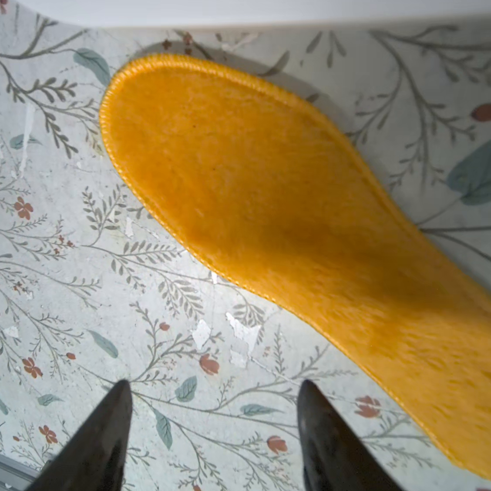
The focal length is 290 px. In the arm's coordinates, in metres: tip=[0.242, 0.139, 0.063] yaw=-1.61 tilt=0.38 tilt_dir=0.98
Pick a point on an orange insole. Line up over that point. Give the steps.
Orange insole: at (240, 167)
Spot straight below the gripper: (256, 307)
Error right in the image ≈ -0.008 m
Error up in the image ≈ 0.066 m
Image right, in the arm's axes = (cos(yaw), sin(yaw)) = (cos(-1.61), sin(-1.61)) = (-0.039, -0.999)
Image up, in the arm's axes = (-sin(yaw), cos(yaw)) = (0.999, -0.039)
Move = error right * image right + error up * image up = -0.008 * (-0.039, -0.999) + 0.066 * (0.999, -0.039) = (0.066, 0.005) m
Goal = tip + move = (0.242, 0.139) + (0.066, 0.005) = (0.308, 0.144) m
Distance to move = sqrt(0.066^2 + 0.005^2) = 0.066 m
Lined up already (within 0.02 m)? 0.066 >= 0.02, so no
